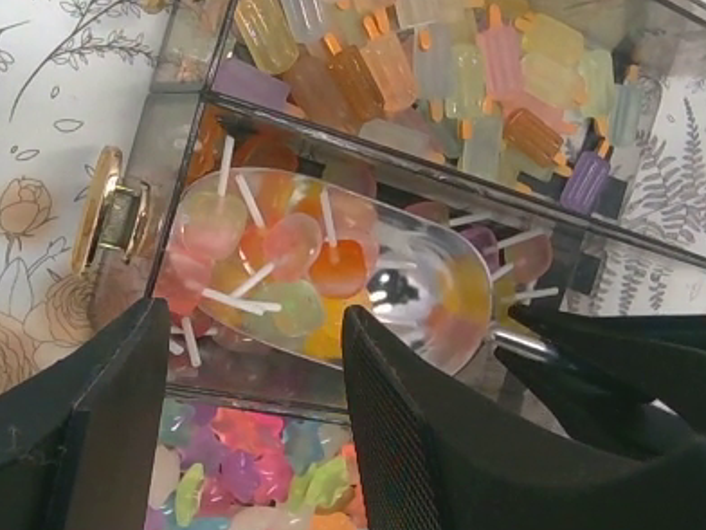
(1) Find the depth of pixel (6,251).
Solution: 0.22 m, roughly.
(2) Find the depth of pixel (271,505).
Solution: 0.28 m, roughly.
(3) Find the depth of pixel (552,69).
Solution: 0.29 m, roughly.
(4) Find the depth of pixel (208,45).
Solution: 0.18 m, roughly.
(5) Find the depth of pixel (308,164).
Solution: 0.24 m, roughly.
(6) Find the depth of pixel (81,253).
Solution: 0.20 m, roughly.
